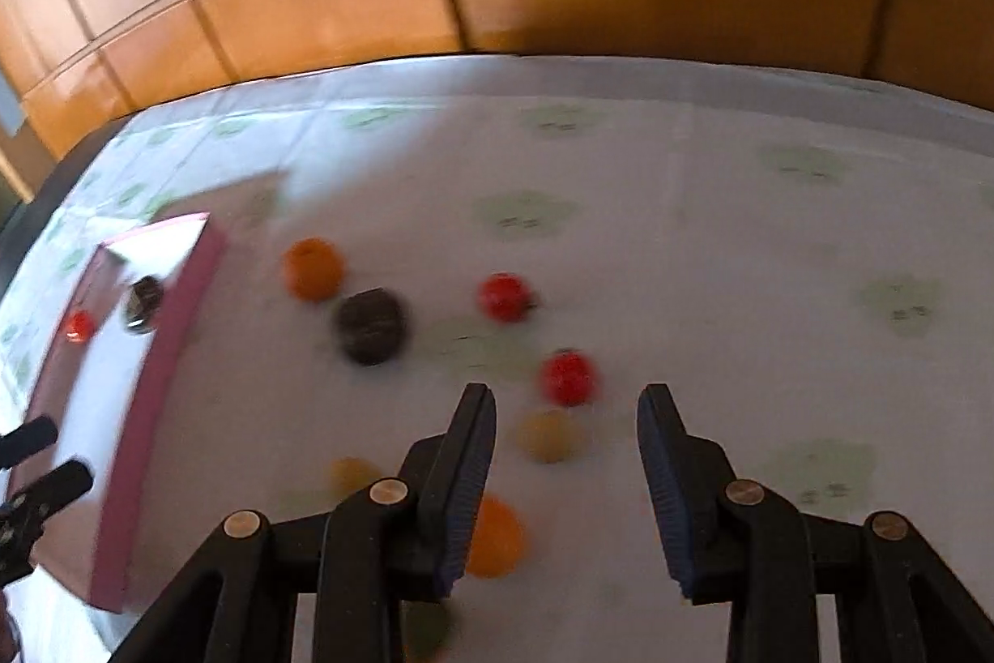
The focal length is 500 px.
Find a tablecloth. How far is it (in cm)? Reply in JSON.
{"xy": [820, 315], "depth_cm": 23.9}
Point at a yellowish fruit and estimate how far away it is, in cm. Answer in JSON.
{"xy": [550, 434], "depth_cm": 20.3}
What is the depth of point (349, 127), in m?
0.39
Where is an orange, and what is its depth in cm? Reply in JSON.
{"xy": [313, 268], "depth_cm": 26.2}
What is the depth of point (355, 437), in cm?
22.5
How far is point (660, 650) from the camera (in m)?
0.15
